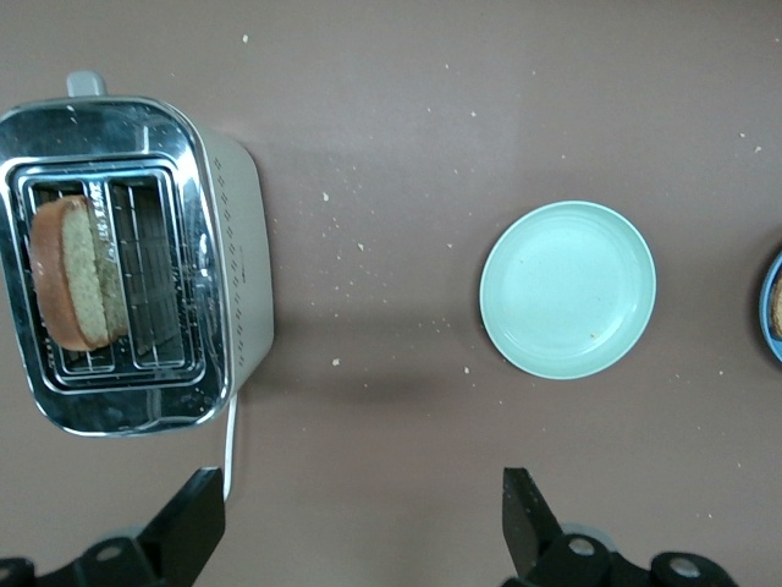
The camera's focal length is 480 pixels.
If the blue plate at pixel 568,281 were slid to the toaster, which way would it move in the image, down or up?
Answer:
up
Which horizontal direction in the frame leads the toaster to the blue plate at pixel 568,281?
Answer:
right
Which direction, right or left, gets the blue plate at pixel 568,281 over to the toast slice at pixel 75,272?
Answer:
left
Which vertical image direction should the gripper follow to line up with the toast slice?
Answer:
up
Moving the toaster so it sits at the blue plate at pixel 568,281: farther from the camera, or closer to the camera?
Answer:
farther
